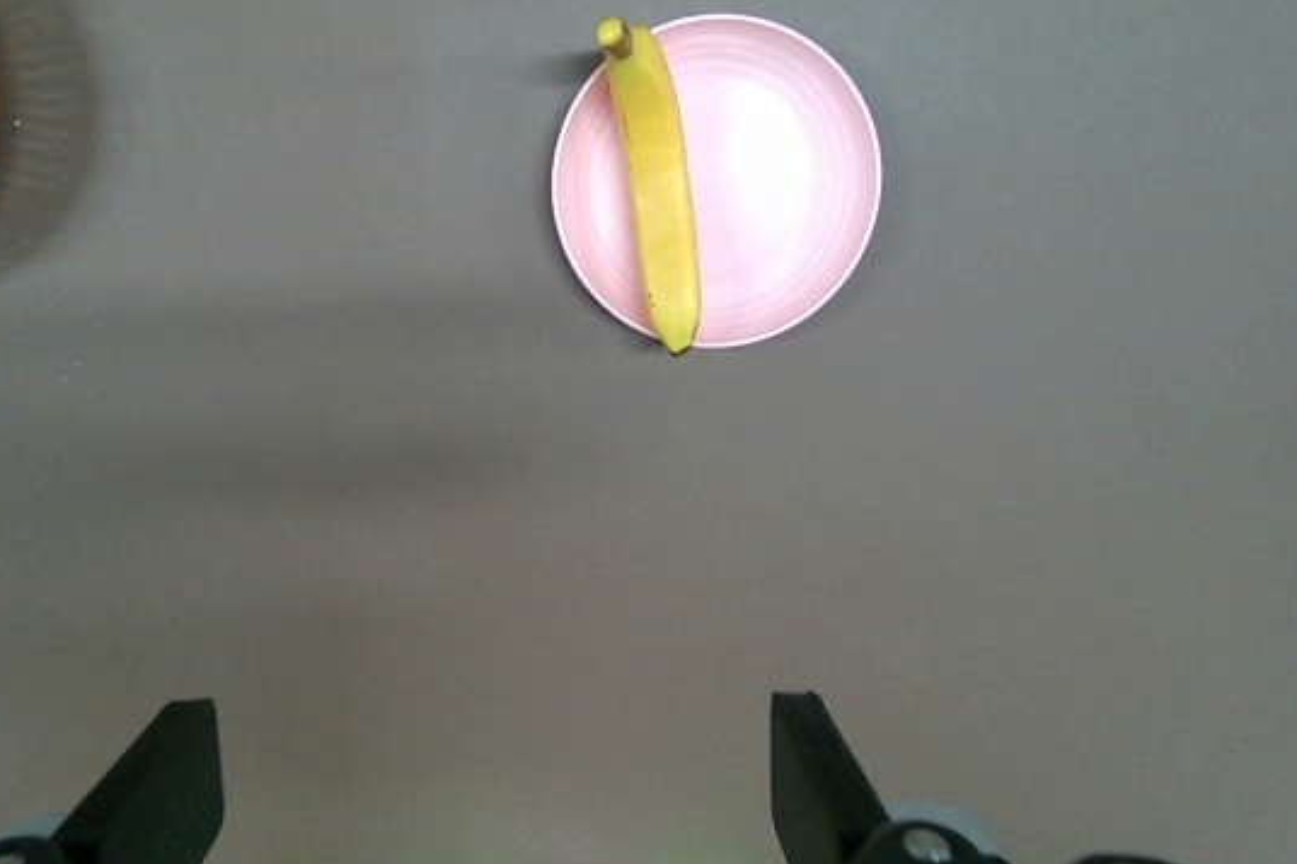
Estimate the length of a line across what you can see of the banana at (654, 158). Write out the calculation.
Real span ≈ 18.5 cm
Edge pixels: (629, 24), (689, 346)
Span in pixels = √((689 - 629)² + (346 - 24)²) = 328 px
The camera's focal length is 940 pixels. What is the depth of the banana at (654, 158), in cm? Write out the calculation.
Distance from the camera = focal length · real span / span in pixels = 940 · 18.5 / 328 = 53.0 cm
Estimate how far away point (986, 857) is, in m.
0.101
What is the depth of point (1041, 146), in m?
0.571
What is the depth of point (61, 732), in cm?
67.9
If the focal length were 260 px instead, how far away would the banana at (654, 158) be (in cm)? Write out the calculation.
Distance from the camera = focal length · real span / span in pixels = 260 · 18.5 / 328 = 14.7 cm
